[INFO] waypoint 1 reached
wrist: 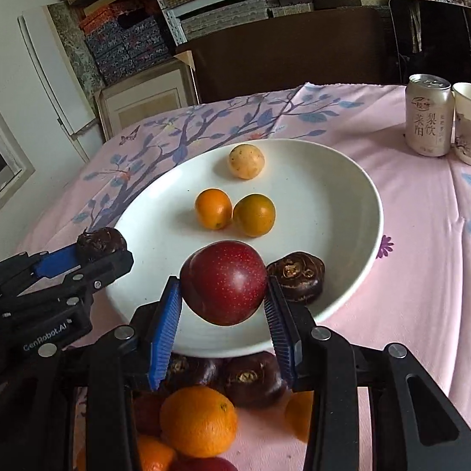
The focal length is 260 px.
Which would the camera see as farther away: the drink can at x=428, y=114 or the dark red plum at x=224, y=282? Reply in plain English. Of the drink can at x=428, y=114 and the dark red plum at x=224, y=282, the camera is farther from the drink can.
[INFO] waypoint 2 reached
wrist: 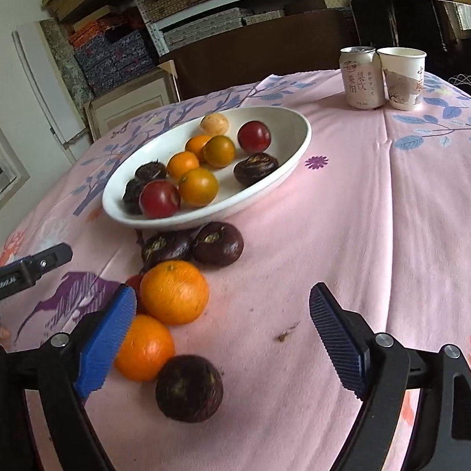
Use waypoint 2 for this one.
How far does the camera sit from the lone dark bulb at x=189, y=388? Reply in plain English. The estimated depth of the lone dark bulb at x=189, y=388 from the camera is 118 mm.
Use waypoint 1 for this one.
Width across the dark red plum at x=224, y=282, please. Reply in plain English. The true width of the dark red plum at x=224, y=282 is 39 mm.
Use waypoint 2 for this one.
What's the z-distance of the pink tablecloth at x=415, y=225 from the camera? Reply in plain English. The photo places the pink tablecloth at x=415, y=225 at a depth of 162 mm.
